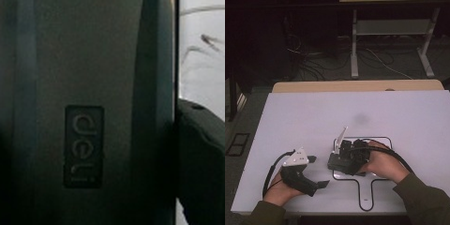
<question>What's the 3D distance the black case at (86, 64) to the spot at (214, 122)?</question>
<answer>Approximately 31 mm</answer>
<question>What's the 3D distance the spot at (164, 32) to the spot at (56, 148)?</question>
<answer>Approximately 36 mm</answer>
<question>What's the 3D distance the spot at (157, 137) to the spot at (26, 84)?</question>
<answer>Approximately 32 mm</answer>
